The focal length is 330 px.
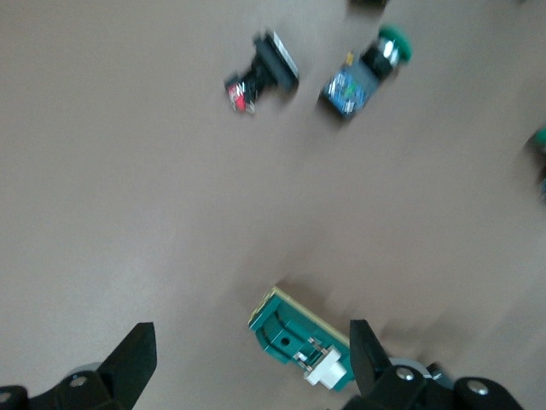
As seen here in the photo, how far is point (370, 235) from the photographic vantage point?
1.113 feet

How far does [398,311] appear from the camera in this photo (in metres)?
0.357

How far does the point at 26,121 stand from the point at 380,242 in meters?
0.364

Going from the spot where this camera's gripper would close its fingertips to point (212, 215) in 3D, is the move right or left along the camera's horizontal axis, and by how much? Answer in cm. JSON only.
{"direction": "left", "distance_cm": 5.1}

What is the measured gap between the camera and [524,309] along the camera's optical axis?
36.1cm

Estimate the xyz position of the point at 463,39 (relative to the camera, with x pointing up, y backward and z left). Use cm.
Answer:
(15.6, -30.5, -17.6)

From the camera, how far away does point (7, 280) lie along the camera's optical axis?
33.7 cm

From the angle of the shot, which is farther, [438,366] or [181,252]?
[438,366]

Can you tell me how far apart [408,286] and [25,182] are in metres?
0.403

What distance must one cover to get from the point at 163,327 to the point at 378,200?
0.859 feet

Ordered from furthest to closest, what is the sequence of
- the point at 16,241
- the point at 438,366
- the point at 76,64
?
the point at 438,366
the point at 16,241
the point at 76,64

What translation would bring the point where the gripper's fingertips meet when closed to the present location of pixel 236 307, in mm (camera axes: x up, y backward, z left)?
(-48, -186, 30)

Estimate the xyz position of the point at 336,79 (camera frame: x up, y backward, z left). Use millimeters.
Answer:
(109, -282, -53)

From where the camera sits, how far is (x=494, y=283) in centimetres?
35.4

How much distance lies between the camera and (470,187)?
0.332 meters

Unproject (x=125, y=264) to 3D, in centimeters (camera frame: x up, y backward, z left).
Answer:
(-5.9, -33.7, 15.3)

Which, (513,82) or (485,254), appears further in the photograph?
(485,254)

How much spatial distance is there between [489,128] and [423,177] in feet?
0.257

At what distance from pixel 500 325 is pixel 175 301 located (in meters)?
0.357

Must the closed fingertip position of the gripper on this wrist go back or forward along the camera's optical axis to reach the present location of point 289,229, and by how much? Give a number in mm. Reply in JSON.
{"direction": "forward", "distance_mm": 172}

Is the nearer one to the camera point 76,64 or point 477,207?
point 76,64

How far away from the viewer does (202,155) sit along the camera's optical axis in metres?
0.319

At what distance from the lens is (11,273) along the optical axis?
33.5 centimetres

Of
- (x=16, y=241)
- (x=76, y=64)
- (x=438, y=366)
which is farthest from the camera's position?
(x=438, y=366)

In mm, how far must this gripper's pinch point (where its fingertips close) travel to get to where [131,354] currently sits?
59

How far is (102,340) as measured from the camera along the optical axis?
352 millimetres

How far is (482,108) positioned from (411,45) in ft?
0.306
